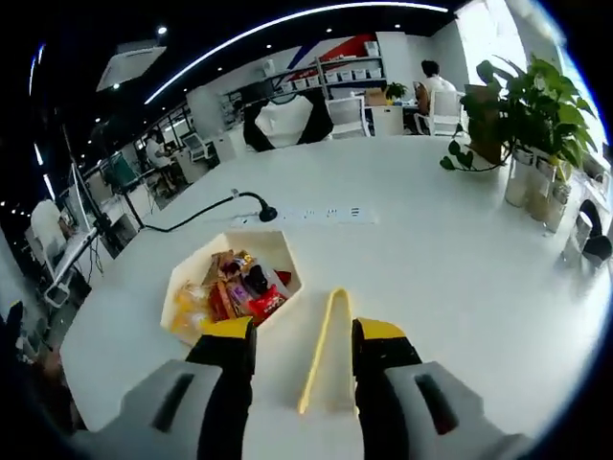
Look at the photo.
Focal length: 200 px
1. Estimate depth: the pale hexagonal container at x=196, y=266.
295 mm.
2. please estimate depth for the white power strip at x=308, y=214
377 mm.
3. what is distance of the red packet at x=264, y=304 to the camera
199 mm.
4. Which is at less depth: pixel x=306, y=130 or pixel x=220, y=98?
Pixel x=306, y=130.
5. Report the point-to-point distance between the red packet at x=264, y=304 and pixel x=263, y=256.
105 mm.
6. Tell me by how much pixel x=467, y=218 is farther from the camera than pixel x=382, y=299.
58 mm.
